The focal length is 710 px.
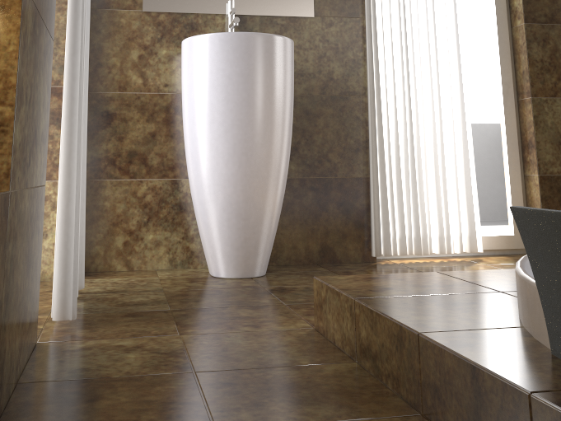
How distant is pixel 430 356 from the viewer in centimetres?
124

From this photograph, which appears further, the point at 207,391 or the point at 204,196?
the point at 204,196

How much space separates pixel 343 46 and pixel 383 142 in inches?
18.1

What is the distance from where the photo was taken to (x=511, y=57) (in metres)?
3.48

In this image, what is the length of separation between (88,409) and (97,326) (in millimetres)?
665

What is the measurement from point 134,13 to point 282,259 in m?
1.22

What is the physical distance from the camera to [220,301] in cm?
233

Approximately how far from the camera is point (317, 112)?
3.15 meters

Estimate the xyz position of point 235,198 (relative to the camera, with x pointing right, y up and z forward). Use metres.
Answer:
(-0.17, 0.05, 2.69)

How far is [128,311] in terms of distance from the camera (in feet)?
7.13

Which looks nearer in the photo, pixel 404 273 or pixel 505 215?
pixel 404 273

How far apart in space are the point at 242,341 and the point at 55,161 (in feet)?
4.25

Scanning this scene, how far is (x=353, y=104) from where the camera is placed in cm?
319

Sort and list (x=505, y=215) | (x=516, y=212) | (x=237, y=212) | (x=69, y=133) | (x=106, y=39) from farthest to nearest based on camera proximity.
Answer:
1. (x=505, y=215)
2. (x=106, y=39)
3. (x=237, y=212)
4. (x=69, y=133)
5. (x=516, y=212)

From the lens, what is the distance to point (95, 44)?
2.93 metres

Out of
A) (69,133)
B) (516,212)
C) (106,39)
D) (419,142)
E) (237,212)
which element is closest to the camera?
(516,212)

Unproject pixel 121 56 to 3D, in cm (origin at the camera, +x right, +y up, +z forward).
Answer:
(-68, 63, 296)

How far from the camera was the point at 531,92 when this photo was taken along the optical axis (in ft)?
11.1

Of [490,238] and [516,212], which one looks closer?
[516,212]

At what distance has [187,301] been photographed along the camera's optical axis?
231 centimetres

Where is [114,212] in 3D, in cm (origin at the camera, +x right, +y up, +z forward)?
(-68, 0, 299)

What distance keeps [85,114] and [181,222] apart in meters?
0.80

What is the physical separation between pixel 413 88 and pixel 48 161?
1591mm
